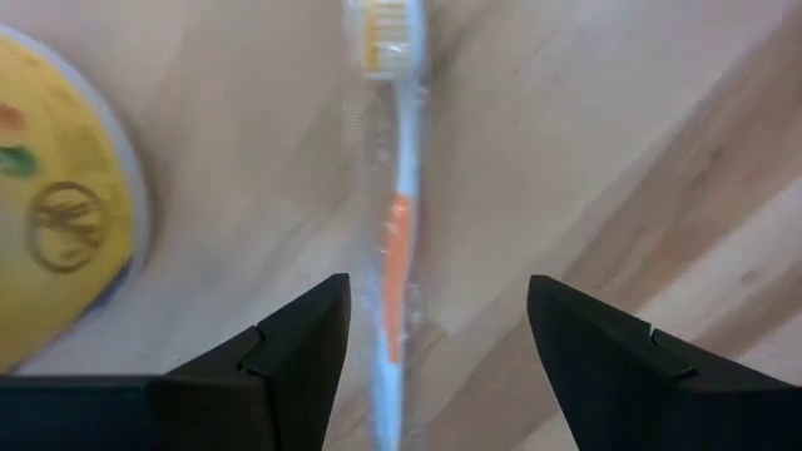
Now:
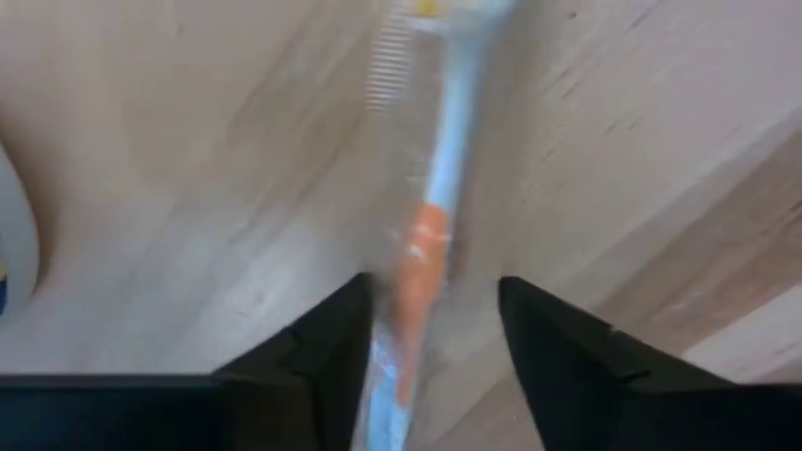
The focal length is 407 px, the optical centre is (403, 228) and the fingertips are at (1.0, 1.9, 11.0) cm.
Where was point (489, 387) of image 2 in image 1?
[483, 356]
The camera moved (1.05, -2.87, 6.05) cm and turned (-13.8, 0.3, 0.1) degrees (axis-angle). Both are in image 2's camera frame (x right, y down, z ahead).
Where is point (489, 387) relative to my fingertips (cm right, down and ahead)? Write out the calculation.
Match in image 1: (483, 356)
Lens distortion: small
With the camera's turn undone = (483, 356) rotated by (13.8, -0.3, -0.1) degrees = (477, 254)
Shift in y = 254 - 387 = -133 px
Pixels from centre = 254 - 228 = 26 px
Depth = (focal length · move down - pixels from centre · move ahead) / shift = (407 · (-2.87) - 26 · 6.05) / (-133) = (-1168.09 - 157.3) / (-133) = -1325.39 / (-133) = 10.0 cm
Right of the camera = (x - centre x) · depth / focal length = (489 - 403) · 10.0 / 407 = 2.1 cm
Down from the camera = (y - centre y) · depth / focal length = (387 - 228) · 10.0 / 407 = 3.9 cm
From the fingertips = (right, down, depth) - fingertips = (2.1, 3.9, 10.0) - (1.0, 1.9, 11.0) = (1.1, 2.0, -1.0) cm
Is that point where the fingertips would close? maybe
